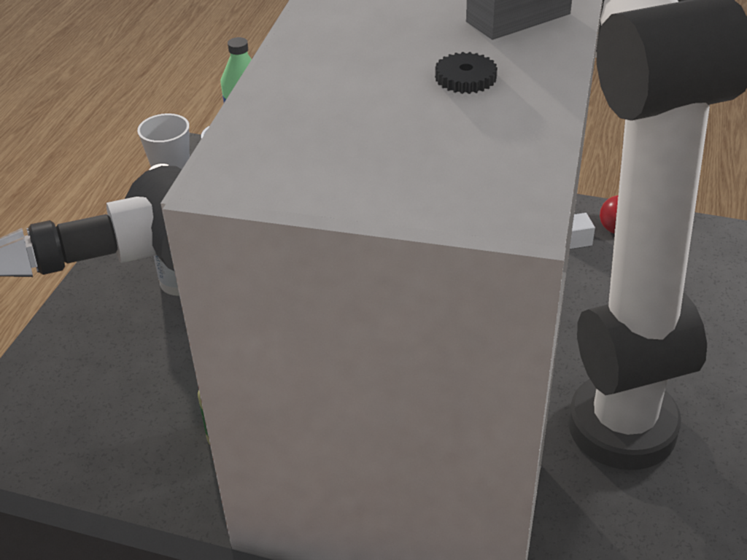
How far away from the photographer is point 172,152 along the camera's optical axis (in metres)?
1.574

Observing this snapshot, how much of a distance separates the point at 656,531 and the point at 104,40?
8.955 feet

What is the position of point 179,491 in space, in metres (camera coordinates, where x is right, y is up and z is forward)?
(-0.222, -0.242, 1.178)

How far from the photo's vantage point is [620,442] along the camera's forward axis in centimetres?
117.0

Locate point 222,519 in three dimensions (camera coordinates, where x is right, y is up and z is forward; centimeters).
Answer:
(-16.8, -26.8, 114.7)

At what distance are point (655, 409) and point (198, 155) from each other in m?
0.722

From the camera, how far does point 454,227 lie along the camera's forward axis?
22.27 inches

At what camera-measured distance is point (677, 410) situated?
3.947 ft

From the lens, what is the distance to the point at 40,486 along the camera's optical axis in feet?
3.896

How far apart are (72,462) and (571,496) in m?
0.582

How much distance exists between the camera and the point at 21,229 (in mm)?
1104

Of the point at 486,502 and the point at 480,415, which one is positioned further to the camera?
the point at 486,502

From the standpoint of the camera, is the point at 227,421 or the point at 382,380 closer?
the point at 382,380

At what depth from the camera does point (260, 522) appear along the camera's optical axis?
0.774 metres

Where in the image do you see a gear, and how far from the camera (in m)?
(465,72), 0.673 m

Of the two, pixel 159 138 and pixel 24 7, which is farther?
pixel 24 7

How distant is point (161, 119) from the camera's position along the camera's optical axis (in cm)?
161.2

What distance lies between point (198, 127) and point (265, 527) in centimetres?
229.5
